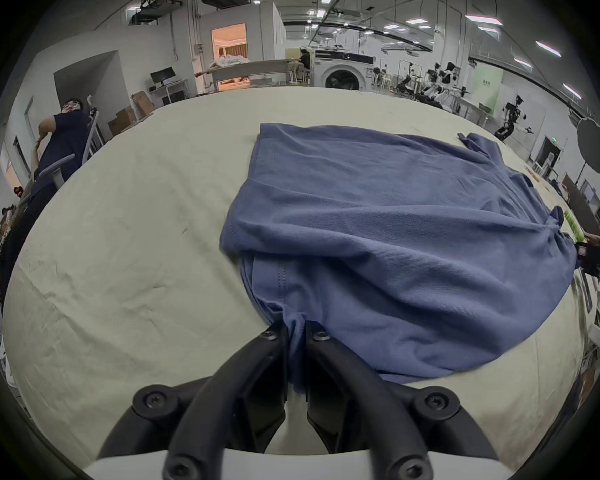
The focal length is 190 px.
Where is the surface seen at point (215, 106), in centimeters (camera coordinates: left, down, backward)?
(24.2, -38.7, -42.8)

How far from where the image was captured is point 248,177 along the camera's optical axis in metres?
0.183

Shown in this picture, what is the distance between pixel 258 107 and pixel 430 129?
1.382ft

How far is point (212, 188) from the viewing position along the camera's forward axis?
170 millimetres

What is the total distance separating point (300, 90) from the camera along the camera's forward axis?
0.549 m

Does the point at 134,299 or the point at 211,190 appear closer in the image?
the point at 134,299

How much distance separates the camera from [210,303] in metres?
0.104

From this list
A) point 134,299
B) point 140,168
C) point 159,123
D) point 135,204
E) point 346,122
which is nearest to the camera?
point 134,299

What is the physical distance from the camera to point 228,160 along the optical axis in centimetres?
20.4

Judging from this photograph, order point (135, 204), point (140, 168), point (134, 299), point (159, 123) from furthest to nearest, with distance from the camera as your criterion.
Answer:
point (159, 123) → point (140, 168) → point (135, 204) → point (134, 299)

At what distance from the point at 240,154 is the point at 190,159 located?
0.236ft

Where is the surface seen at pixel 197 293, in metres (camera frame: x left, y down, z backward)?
(0.065, 0.034, -0.108)

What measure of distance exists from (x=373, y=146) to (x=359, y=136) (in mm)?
24

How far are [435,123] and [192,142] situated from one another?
0.632 meters

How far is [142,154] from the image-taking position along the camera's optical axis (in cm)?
24.8

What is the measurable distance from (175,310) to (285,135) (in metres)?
0.231

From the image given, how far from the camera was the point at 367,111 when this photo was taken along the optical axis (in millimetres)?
371

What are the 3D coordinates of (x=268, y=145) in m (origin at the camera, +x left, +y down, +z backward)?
(0.039, -0.120, -0.221)

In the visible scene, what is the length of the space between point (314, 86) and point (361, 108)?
5.448ft

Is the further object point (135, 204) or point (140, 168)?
point (140, 168)

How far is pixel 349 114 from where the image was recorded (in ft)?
1.114

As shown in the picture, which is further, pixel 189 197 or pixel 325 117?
pixel 325 117

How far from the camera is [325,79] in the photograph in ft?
4.751
